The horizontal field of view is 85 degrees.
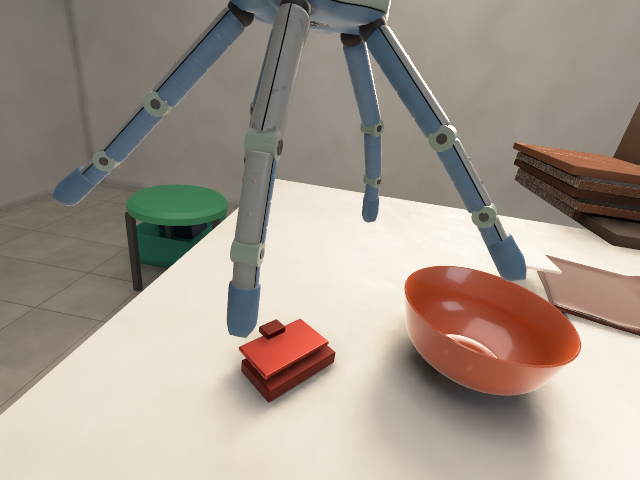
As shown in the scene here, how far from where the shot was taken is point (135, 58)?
255.3 cm

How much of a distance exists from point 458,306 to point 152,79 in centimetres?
287.6

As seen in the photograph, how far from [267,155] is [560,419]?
405 mm

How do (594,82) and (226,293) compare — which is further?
(594,82)

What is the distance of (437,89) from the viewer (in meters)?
2.347

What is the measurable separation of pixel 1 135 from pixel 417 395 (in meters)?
2.902

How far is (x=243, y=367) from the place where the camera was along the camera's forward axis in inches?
13.85

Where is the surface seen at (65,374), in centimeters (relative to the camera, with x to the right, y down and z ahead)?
(-24.2, 12.8, 33.0)

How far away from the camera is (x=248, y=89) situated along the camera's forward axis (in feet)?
8.281

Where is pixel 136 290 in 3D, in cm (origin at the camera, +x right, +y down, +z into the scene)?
(-88.1, 24.2, 166.3)

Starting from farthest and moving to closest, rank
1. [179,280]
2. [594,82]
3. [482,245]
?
[594,82]
[482,245]
[179,280]

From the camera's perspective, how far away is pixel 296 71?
0.159 m

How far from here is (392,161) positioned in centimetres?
257.9

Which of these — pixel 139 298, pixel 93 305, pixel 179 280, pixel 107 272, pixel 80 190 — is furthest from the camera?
pixel 107 272

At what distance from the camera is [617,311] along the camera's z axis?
0.565m

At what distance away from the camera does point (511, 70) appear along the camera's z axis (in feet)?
7.355

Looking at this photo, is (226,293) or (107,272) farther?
(107,272)

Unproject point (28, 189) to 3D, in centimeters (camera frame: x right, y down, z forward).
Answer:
(-203.8, -35.3, 242.3)

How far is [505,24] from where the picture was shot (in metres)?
2.150

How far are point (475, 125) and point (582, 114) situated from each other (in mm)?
663

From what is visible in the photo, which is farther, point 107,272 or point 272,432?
point 107,272

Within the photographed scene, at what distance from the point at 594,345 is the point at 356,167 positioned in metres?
2.269

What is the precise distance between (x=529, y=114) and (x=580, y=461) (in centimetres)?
255.0
